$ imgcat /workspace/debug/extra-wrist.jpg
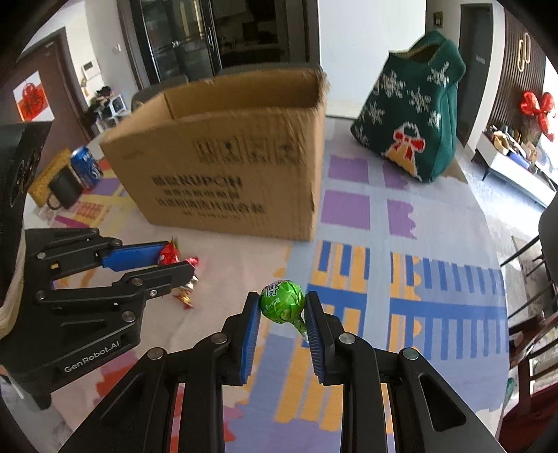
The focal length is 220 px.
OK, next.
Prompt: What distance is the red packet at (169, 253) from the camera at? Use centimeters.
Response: 14

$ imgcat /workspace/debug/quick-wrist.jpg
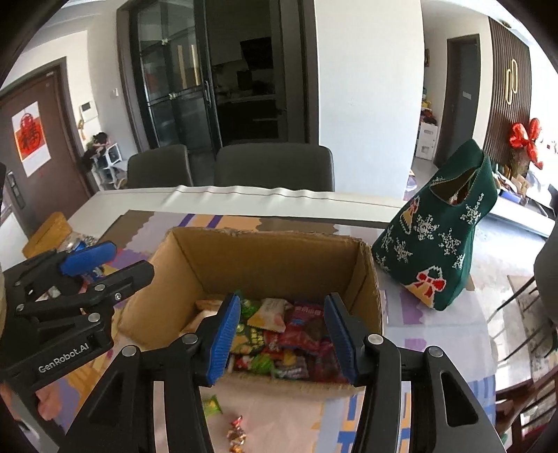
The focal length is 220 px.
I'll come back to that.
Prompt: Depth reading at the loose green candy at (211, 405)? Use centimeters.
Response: 20

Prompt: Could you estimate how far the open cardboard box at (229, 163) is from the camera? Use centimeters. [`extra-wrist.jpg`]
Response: 16

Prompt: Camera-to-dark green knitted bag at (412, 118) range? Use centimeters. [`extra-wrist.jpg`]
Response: 22

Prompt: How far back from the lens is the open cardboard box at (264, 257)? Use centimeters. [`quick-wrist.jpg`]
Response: 25

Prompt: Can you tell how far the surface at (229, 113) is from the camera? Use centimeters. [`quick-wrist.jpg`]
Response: 287

